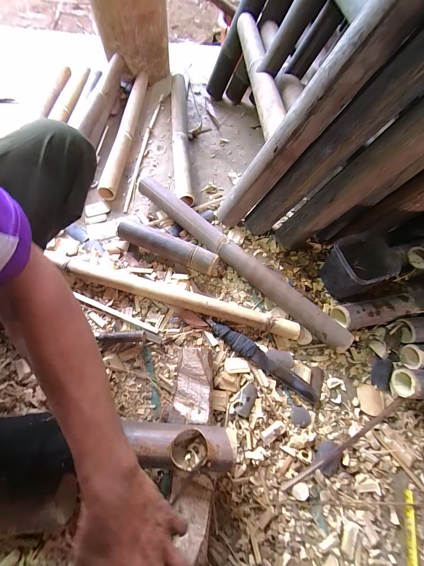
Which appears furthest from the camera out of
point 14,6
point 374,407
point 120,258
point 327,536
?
point 14,6

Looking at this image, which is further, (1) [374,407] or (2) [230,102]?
(2) [230,102]

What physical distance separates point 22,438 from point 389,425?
2.119 feet

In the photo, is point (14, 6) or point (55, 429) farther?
point (14, 6)

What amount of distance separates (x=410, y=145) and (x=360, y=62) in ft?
0.491

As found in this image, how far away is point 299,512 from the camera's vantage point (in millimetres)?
419

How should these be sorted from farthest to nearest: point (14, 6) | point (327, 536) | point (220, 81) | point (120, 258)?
point (14, 6), point (220, 81), point (120, 258), point (327, 536)

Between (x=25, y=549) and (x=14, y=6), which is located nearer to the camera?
(x=25, y=549)

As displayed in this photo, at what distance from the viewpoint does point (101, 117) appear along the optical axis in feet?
2.703

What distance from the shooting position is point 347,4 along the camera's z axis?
1.288 ft

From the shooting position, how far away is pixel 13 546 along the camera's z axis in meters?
0.383

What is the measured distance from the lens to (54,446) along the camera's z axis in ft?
1.151

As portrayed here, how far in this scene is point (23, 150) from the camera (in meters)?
0.347

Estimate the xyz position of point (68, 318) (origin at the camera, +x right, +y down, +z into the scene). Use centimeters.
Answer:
(-15.7, 3.9, 25.9)

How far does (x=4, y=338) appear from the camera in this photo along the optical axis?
51.3cm

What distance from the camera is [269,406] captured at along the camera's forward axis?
482 millimetres

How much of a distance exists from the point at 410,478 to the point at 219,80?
48.71 inches

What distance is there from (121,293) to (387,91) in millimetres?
619

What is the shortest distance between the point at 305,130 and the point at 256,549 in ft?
2.395

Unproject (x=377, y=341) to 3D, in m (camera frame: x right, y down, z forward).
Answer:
(0.378, 0.133, 0.542)

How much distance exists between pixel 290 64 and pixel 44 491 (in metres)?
0.997

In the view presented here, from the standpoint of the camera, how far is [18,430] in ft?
1.122

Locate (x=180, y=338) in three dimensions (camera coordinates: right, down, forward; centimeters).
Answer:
(-7.1, 12.7, 54.1)
